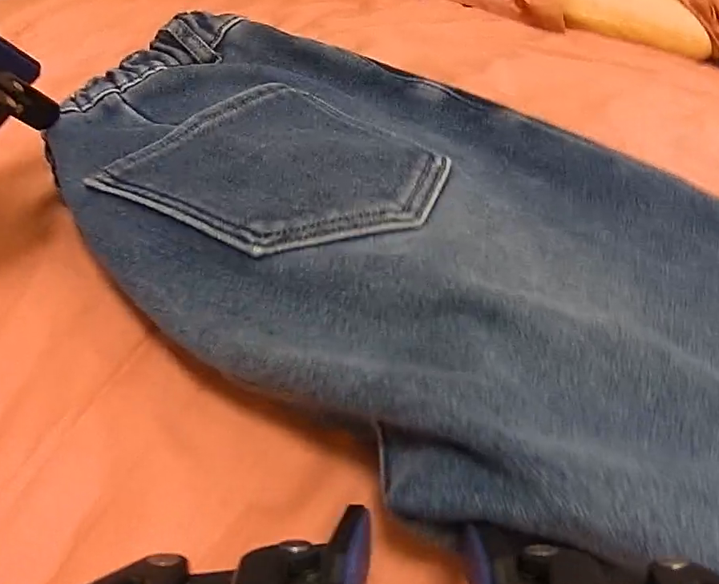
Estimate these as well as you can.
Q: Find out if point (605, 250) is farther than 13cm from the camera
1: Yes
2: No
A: 1
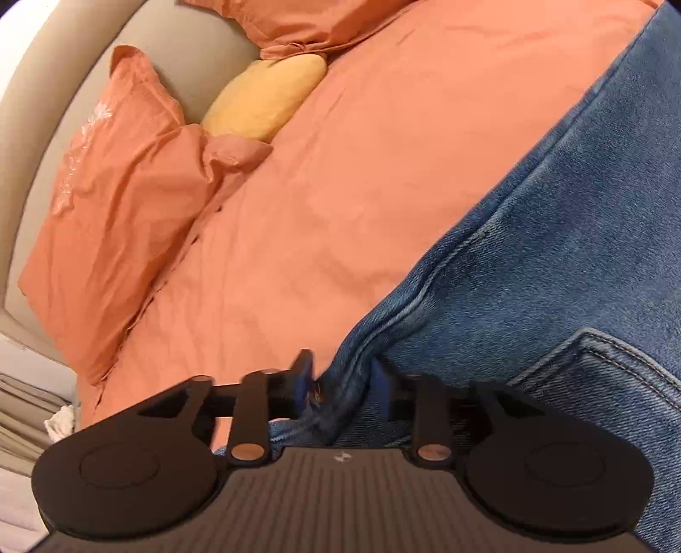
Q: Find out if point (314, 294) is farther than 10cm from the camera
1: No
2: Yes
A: 2
